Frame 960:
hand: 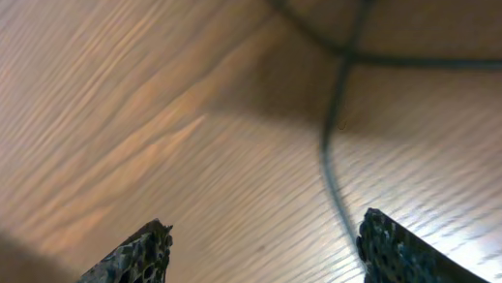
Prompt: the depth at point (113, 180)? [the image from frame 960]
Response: Roughly 9.5 inches.

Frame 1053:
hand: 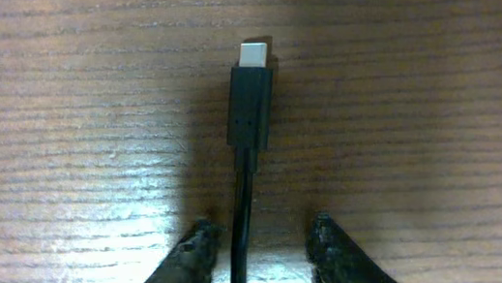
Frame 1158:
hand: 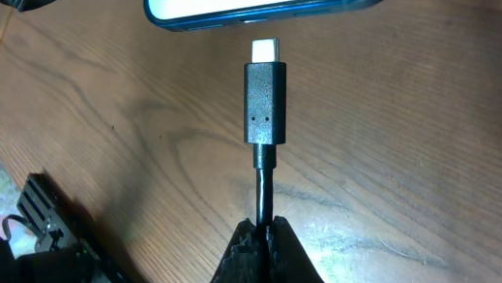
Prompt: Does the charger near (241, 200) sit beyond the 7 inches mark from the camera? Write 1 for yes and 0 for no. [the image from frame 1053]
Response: 0

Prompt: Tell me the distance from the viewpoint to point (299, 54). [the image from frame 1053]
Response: Roughly 3.6 inches.

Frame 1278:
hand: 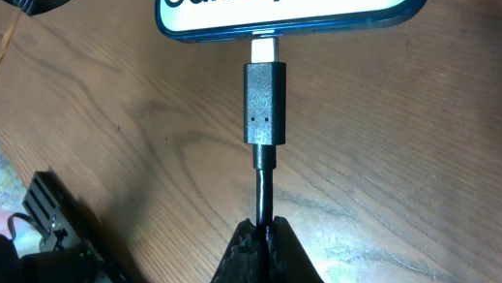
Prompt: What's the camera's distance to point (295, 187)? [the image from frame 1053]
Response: Roughly 3.7 inches.

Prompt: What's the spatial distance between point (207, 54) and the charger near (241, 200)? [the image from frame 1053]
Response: Roughly 1.7 inches.

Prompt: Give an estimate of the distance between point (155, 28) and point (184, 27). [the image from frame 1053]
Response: Roughly 0.3 inches.

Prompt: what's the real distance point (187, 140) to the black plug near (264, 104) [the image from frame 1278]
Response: Roughly 10.9 inches.

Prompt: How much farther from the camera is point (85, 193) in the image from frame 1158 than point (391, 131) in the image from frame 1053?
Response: 13.6 inches.

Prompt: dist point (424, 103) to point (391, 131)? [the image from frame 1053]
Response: Roughly 0.5 inches.

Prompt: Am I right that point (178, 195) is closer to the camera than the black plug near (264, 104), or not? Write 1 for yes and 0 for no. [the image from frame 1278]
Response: 0

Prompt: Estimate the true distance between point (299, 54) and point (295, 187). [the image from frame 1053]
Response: Roughly 1.5 inches.

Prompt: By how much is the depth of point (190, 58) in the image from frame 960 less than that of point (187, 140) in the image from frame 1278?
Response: 5.6 inches.

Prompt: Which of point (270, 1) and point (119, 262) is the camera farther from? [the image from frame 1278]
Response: Point (119, 262).

